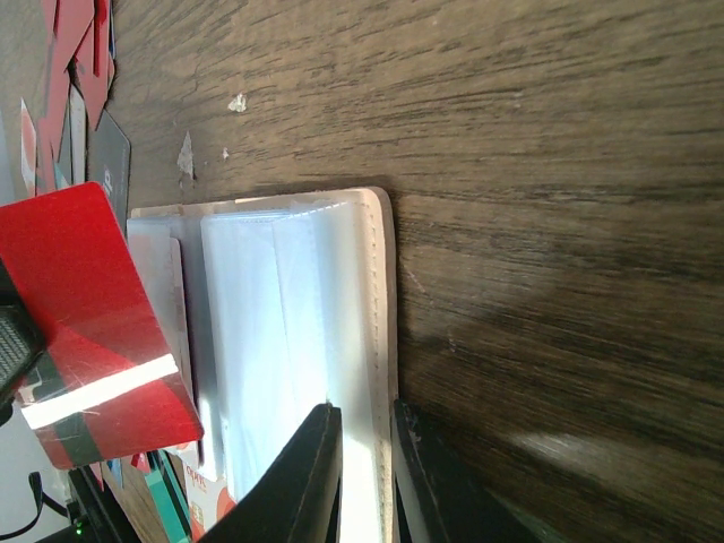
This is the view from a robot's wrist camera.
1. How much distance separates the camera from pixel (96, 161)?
245 millimeters.
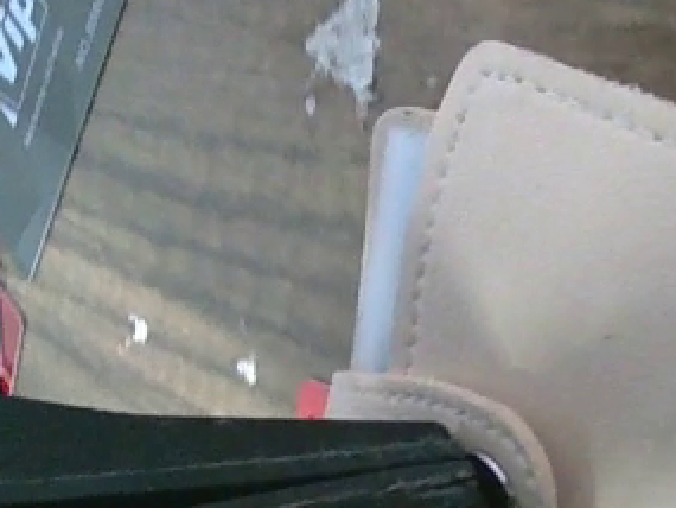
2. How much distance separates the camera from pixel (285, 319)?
151 millimeters.
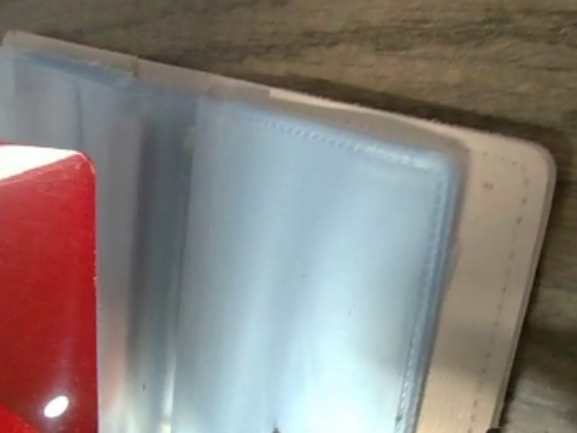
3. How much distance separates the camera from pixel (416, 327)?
109 millimeters.
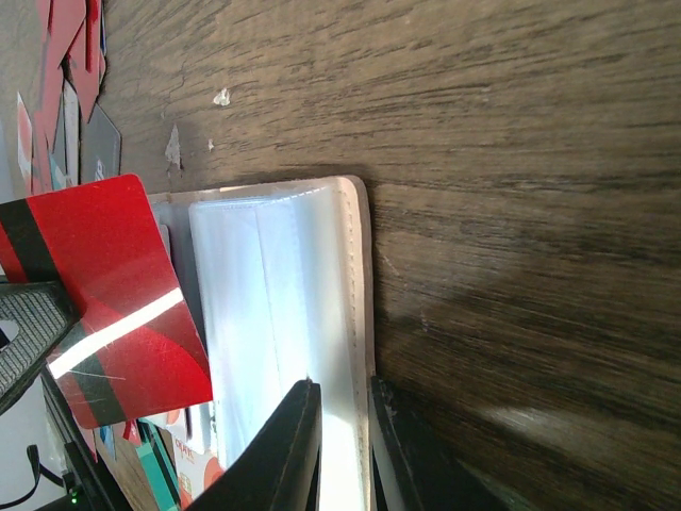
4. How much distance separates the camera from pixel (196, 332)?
142 millimeters.
